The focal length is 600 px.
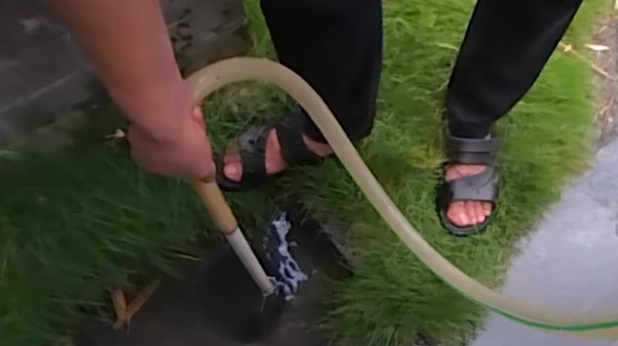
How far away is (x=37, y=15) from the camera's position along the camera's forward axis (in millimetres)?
735

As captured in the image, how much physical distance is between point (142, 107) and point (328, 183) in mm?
496

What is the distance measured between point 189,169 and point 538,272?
69.8 cm

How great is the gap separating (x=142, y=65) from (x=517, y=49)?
56.8 cm

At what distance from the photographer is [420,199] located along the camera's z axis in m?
1.00

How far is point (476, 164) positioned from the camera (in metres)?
1.01

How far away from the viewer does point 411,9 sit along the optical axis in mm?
1143

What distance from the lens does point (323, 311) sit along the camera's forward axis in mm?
921

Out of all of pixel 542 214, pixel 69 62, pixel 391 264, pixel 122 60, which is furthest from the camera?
pixel 542 214

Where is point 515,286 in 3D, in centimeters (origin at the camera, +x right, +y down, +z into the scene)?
(35.6, 19.6, 100.4)

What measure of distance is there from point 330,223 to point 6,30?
50.6 cm

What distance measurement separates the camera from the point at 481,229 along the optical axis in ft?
3.28

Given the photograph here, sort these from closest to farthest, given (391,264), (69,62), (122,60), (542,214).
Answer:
(122,60) < (69,62) < (391,264) < (542,214)

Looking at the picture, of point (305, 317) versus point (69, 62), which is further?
point (305, 317)

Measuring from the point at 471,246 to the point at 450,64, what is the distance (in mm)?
335

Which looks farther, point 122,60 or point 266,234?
point 266,234

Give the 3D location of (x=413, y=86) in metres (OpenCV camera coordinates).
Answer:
(0.189, -0.153, 1.077)

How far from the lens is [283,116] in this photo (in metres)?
0.98

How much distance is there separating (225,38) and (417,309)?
512 mm

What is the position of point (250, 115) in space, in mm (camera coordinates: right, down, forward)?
(-93, -93, 1003)

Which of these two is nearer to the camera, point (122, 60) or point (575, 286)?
point (122, 60)

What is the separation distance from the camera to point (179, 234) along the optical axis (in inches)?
35.24

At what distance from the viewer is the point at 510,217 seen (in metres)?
1.01
